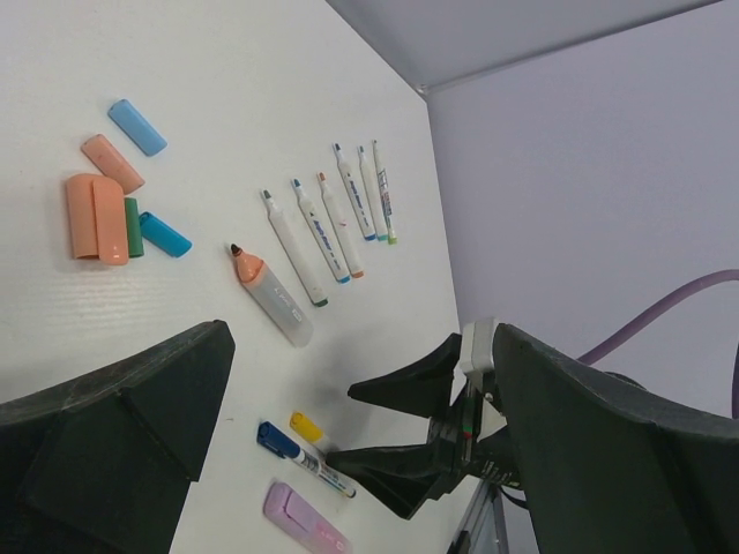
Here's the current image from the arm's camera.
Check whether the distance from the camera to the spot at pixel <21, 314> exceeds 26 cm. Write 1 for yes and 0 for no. 0
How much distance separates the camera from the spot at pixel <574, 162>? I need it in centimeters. 77.6 cm
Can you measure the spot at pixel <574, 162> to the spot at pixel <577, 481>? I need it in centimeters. 79.3 cm
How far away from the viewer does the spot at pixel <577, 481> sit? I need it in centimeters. 8.7 cm
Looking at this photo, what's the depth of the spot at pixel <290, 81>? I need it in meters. 0.408 m
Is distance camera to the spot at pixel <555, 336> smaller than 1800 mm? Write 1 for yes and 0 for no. 1
